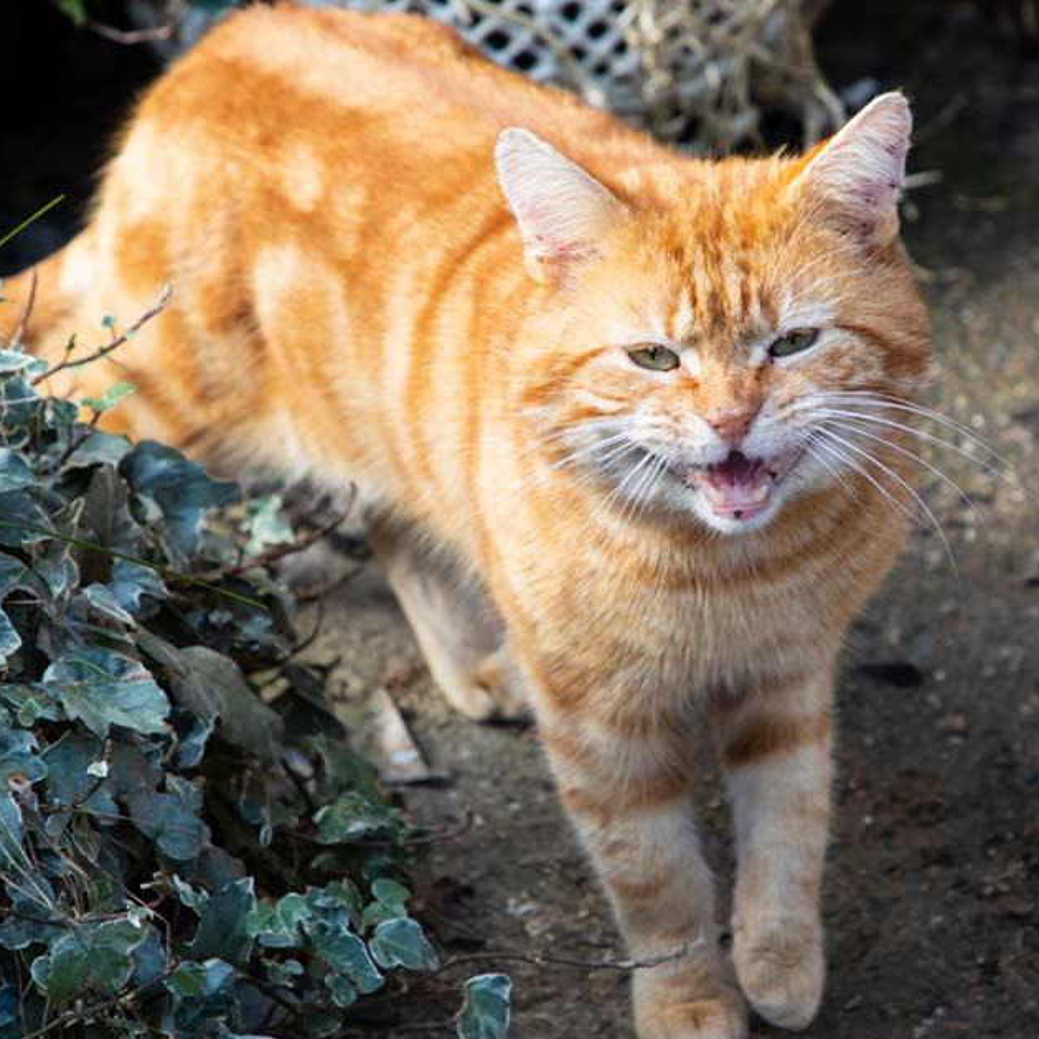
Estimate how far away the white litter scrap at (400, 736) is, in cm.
358.6
